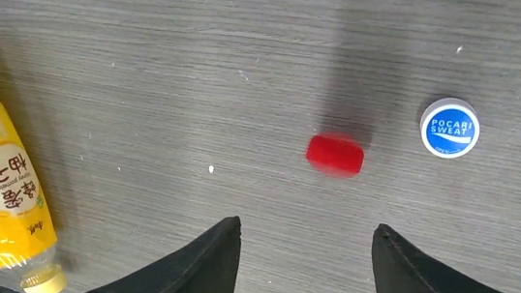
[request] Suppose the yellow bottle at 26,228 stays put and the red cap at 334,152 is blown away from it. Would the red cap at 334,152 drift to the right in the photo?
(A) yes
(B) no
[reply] (A)
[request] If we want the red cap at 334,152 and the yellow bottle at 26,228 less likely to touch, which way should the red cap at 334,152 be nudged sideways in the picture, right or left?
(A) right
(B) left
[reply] (A)
